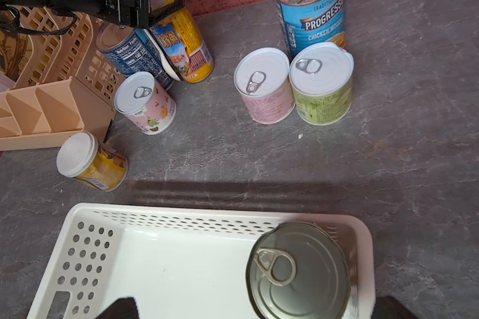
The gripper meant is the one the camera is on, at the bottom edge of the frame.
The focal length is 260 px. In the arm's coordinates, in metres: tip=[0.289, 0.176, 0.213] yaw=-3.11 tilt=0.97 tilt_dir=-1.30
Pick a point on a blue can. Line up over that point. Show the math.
Blue can: at (124, 45)
Where the gripper would land: (297, 311)
Error right in the image ≈ -0.230 m
Error up in the image ≈ 0.325 m
Image right, in the arm's axes = (cos(yaw), sin(yaw)) = (cos(-3.11), sin(-3.11)) = (-1.000, -0.032)
Image up, in the arm's axes = (-sin(yaw), cos(yaw)) = (0.032, -1.000)
Move = error right × image right + error up × image up = -0.230 × (-1.000, -0.032) + 0.325 × (0.032, -1.000) = (0.240, -0.318) m
Target = tip + move = (0.289, 0.176) + (0.240, -0.318) = (0.529, -0.142) m
Distance to move = √(0.240² + (-0.318)²) = 0.398 m
Lined up already (within 0.02 m)? 0.398 ≥ 0.02, so no
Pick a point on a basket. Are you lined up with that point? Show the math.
Basket: at (165, 256)
Where the gripper would land: (297, 311)
Error right in the image ≈ -0.188 m
Error up in the image ≈ 0.057 m
Image right, in the arm's axes = (cos(yaw), sin(yaw)) = (cos(-3.11), sin(-3.11)) = (-1.000, -0.032)
Image up, in the arm's axes = (-sin(yaw), cos(yaw)) = (0.032, -1.000)
Move = error right × image right + error up × image up = -0.188 × (-1.000, -0.032) + 0.057 × (0.032, -1.000) = (0.190, -0.051) m
Target = tip + move = (0.289, 0.176) + (0.190, -0.051) = (0.479, 0.125) m
Distance to move = √(0.190² + (-0.051)²) = 0.197 m
Lined up (within 0.02 m)? 0.197 ≥ 0.02, so no
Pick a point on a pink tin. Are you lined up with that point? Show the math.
Pink tin: at (261, 72)
Where the gripper would land: (297, 311)
Error right in the image ≈ -0.034 m
Error up in the image ≈ 0.259 m
Image right, in the arm's axes = (cos(yaw), sin(yaw)) = (cos(-3.11), sin(-3.11)) = (-1.000, -0.032)
Image up, in the arm's axes = (-sin(yaw), cos(yaw)) = (0.032, -1.000)
Move = error right × image right + error up × image up = -0.034 × (-1.000, -0.032) + 0.259 × (0.032, -1.000) = (0.042, -0.258) m
Target = tip + move = (0.289, 0.176) + (0.042, -0.258) = (0.331, -0.082) m
Distance to move = √(0.042² + (-0.258)²) = 0.261 m
Lined up (within 0.02 m)? 0.261 ≥ 0.02, so no
